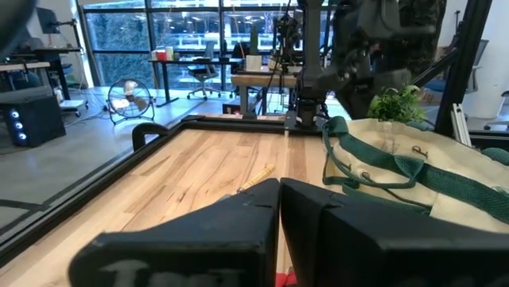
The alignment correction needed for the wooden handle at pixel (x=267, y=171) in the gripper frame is 12 mm to the right and 174 mm down.
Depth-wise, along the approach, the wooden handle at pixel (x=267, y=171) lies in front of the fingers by 386 mm.
